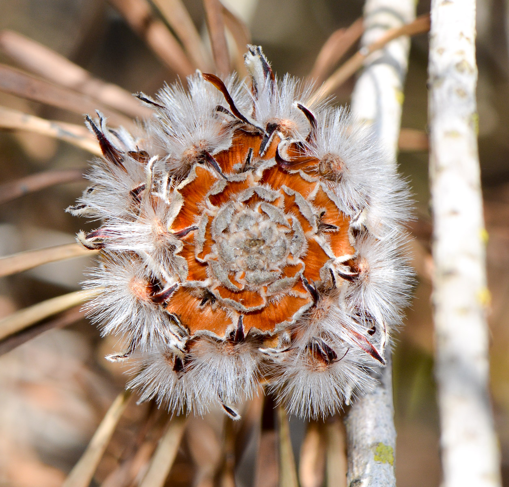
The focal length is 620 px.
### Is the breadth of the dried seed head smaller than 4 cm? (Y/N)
N

